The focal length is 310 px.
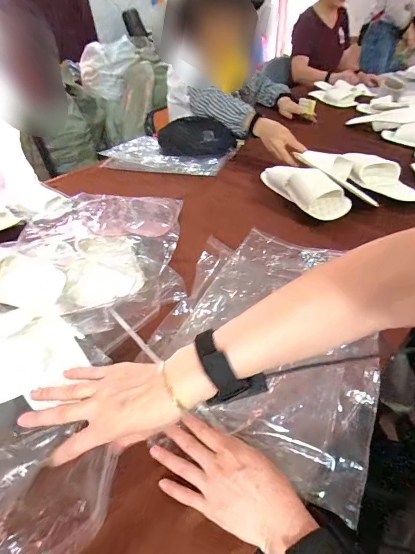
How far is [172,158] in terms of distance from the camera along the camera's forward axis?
3.020 feet

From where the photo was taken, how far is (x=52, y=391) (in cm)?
33.5

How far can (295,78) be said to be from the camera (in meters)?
1.730

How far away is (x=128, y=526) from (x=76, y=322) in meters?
0.260

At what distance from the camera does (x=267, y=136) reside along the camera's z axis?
35.80 inches

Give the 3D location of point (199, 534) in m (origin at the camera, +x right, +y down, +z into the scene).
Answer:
(-0.008, 0.271, 0.326)

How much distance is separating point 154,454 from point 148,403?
0.376ft

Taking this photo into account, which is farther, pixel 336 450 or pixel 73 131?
pixel 73 131

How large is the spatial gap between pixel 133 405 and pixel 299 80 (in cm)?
197.6

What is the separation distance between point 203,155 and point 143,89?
5.433ft

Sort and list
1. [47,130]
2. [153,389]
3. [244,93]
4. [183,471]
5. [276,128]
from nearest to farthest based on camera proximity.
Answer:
[153,389]
[183,471]
[276,128]
[244,93]
[47,130]

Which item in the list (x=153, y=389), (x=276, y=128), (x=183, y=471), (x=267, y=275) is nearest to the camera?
(x=153, y=389)

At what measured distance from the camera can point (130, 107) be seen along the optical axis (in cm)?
244.0

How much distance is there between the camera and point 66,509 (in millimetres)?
326

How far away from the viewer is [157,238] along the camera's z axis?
0.602 meters

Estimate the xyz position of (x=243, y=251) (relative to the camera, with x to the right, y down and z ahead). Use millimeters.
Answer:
(69, -48, 590)

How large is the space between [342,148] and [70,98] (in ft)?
6.497

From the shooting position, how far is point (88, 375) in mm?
348

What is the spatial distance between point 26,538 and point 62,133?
7.199ft

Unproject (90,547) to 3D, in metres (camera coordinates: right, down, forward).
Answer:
(-0.116, 0.268, 0.307)

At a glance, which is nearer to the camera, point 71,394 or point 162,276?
point 71,394

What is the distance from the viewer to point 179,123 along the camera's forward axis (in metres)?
0.975

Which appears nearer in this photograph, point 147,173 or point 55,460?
point 55,460
